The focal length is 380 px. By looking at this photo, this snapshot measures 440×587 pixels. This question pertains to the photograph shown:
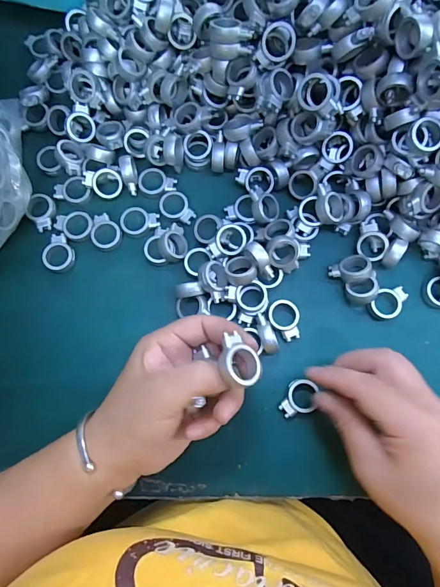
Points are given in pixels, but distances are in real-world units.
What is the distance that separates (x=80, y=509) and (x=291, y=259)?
0.23 metres

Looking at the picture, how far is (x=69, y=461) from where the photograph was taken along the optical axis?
23.2 cm

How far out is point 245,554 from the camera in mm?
217

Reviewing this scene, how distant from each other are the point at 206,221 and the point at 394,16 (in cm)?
20.1

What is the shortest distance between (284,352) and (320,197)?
0.430 feet

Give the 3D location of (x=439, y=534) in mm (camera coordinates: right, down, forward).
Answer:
(129, 142, 224)

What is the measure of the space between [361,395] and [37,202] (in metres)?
0.31

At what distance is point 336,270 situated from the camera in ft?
1.07

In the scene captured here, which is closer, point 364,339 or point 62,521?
point 62,521

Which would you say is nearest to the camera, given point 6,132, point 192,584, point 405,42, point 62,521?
point 192,584

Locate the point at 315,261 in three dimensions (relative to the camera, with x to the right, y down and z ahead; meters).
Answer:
(0.084, -0.028, 0.335)

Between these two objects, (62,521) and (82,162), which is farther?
(82,162)

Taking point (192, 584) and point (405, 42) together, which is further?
point (405, 42)

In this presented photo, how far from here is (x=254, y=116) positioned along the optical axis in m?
0.34

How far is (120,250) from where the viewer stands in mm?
337

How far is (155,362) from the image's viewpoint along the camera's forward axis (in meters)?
0.24

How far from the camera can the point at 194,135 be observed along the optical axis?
0.34m

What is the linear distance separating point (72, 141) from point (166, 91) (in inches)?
3.80

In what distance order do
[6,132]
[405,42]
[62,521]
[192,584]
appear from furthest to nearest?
[6,132] → [405,42] → [62,521] → [192,584]

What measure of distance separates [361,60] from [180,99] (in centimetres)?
15.3

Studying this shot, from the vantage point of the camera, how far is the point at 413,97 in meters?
0.28

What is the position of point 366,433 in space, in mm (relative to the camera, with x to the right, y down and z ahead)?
(94, 90, 246)

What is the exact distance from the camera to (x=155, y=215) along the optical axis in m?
0.34
